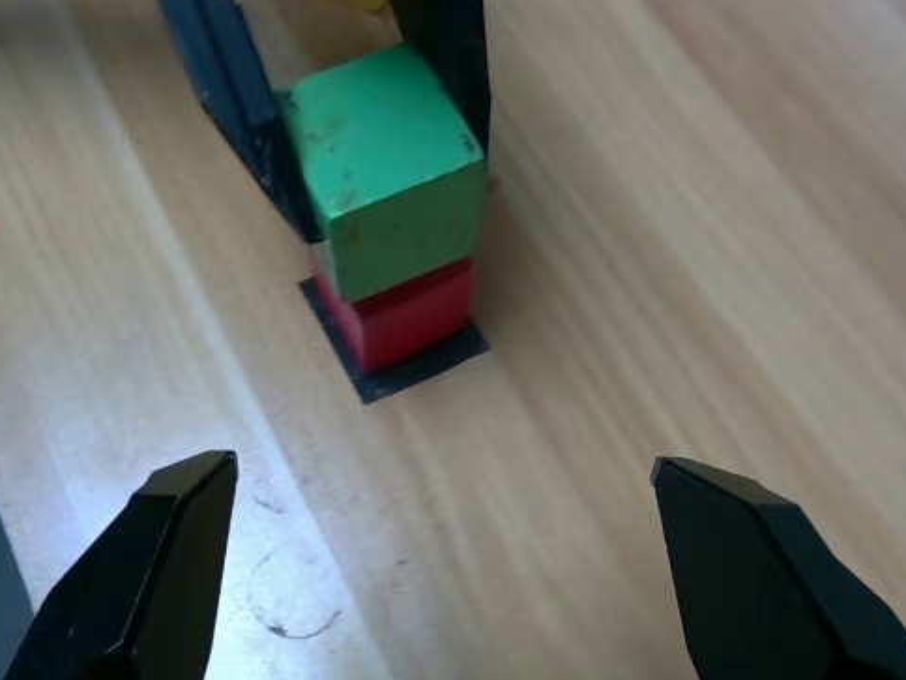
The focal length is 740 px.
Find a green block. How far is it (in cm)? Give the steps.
Location: (390, 158)
Edge pixels: (354, 62), (427, 271)
Span in pixels = √((427 - 354)² + (271 - 62)²) = 221 px
Real span ≈ 5.5 cm
Depth = focal length × real span / span in pixels = 740 × 5.5 / 221 = 18.4 cm
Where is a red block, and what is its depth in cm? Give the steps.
Location: (395, 323)
Edge pixels: (331, 312), (467, 319)
Span in pixels = √((467 - 331)² + (319 - 312)²) = 136 px
Real span ≈ 4.6 cm
Depth = focal length × real span / span in pixels = 740 × 4.6 / 136 = 25.0 cm
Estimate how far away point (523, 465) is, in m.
0.24
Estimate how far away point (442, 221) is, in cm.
18.6
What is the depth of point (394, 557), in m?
0.23
